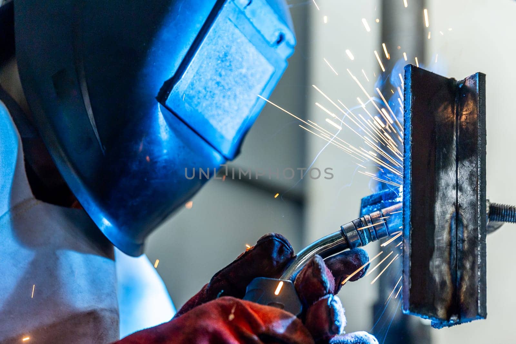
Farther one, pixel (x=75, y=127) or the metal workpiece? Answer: pixel (x=75, y=127)
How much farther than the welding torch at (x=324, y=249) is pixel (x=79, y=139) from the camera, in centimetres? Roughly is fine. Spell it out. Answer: nine centimetres
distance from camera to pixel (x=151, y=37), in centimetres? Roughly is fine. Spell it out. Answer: sixty-one centimetres
